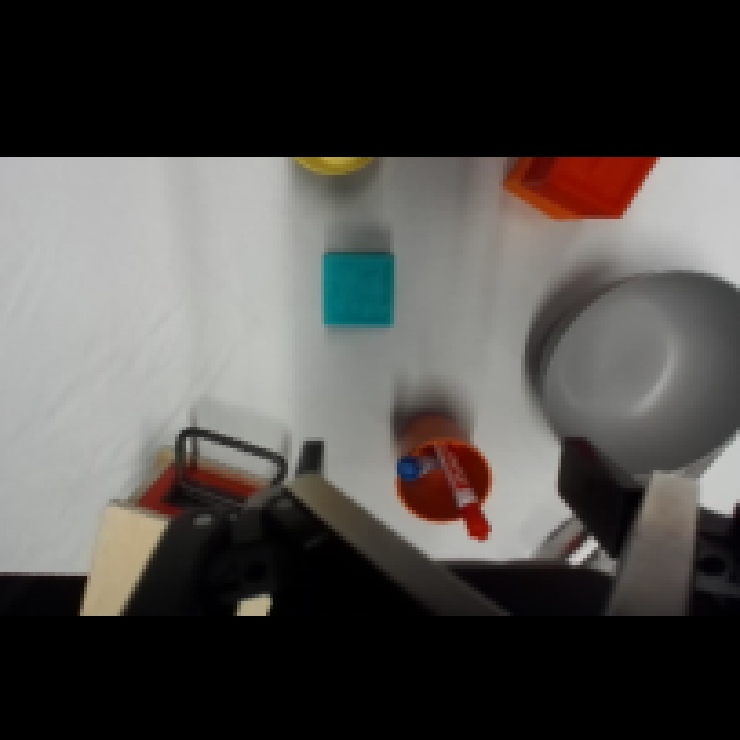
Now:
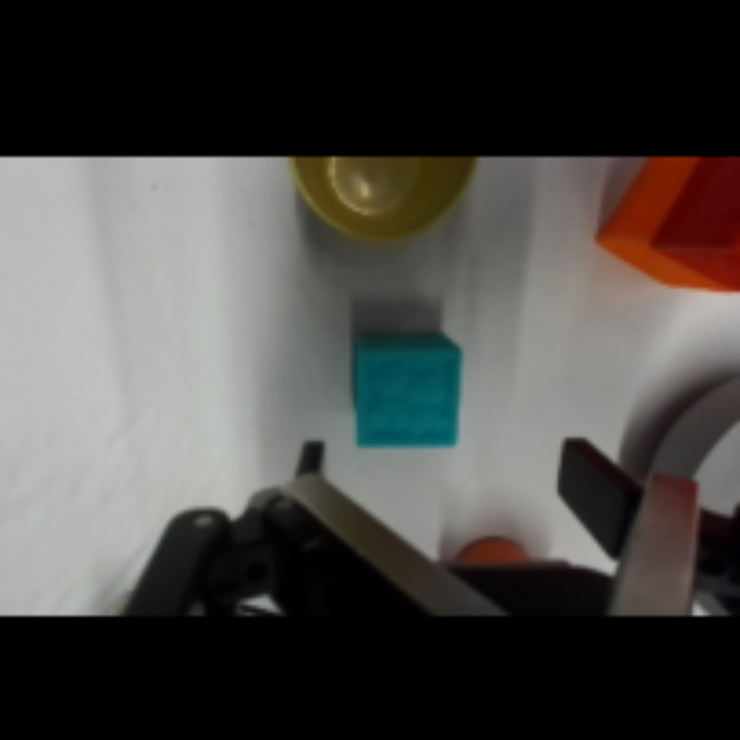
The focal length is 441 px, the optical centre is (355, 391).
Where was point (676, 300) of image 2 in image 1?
[564, 231]
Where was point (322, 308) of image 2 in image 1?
[305, 232]
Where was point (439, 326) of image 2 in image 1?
[388, 246]
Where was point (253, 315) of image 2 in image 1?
[256, 236]
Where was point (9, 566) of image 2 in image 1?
[81, 422]
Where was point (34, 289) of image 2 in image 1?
[104, 215]
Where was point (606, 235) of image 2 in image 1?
[508, 179]
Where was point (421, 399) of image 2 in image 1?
[367, 291]
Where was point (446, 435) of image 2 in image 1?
[385, 318]
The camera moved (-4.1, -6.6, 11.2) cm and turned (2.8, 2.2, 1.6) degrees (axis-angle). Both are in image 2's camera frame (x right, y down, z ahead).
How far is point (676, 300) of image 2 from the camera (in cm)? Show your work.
Same point in image 1: (564, 231)
Lens distortion: small
Without the rotation = (564, 231) rotated by (-2.8, -2.2, -1.6) degrees = (536, 252)
Disparity in x = 536 - 676 = -140 px
Pixels from centre = 536 - 355 = 181 px
Depth = (focal length * move right - pixels from centre * move ahead) / disparity = (441 * (-4.1) - 181 * 11.2) / (-140) = (-1808.1 - 2027.2) / (-140) = -3835.3 / (-140) = 27.4 cm
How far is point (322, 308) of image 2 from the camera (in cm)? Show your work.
Same point in image 1: (305, 232)
Lens distortion: small
Without the rotation = (305, 232) rotated by (-2.8, -2.2, -1.6) degrees = (285, 257)
Disparity in y = 257 - 308 = -51 px
Pixels from centre = 257 - 391 = -134 px
Depth = (focal length * move down - pixels from centre * move ahead) / disparity = (441 * (-6.6) - (-134) * 11.2) / (-51) = (-2910.6 - (-1500.8)) / (-51) = -1409.8 / (-51) = 27.6 cm
